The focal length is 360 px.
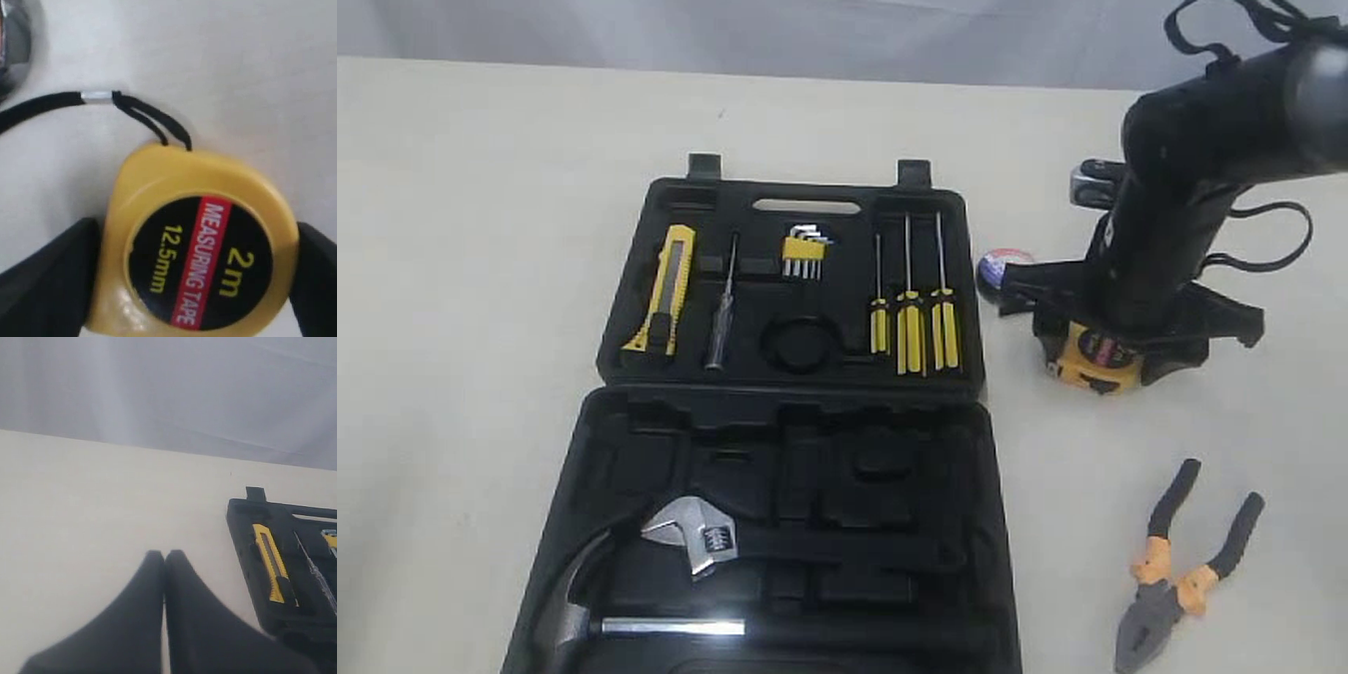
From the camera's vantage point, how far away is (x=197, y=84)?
0.369 ft

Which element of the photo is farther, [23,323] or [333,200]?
[333,200]

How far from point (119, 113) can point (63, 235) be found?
0.131ft

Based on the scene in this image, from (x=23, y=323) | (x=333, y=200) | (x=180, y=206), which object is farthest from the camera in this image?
(x=333, y=200)

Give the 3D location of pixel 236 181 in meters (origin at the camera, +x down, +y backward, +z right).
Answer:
(0.003, -0.099, 0.018)

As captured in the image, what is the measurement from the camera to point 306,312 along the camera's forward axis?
0.067 meters

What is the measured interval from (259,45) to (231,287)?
7.2 cm

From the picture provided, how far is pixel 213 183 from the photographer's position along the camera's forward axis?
99 millimetres

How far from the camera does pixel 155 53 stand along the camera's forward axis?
0.111m

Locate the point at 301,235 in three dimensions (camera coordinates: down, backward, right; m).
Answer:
(0.020, -0.106, 0.039)

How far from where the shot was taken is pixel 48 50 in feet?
0.362

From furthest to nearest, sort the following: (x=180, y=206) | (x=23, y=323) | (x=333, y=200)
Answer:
1. (x=333, y=200)
2. (x=180, y=206)
3. (x=23, y=323)

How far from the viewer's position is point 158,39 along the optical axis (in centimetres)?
11.0

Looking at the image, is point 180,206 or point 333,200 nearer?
point 180,206

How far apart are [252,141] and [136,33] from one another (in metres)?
0.049

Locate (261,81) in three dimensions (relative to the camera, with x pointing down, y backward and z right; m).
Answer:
(-0.027, -0.112, 0.029)

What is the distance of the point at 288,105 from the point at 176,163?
43 millimetres

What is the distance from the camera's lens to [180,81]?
4.42 inches

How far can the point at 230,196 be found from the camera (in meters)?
0.099

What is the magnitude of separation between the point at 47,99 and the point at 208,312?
0.257 ft

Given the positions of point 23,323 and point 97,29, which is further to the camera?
point 97,29

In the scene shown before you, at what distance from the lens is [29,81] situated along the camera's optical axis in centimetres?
11.2

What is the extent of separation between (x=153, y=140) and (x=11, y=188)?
0.048 metres
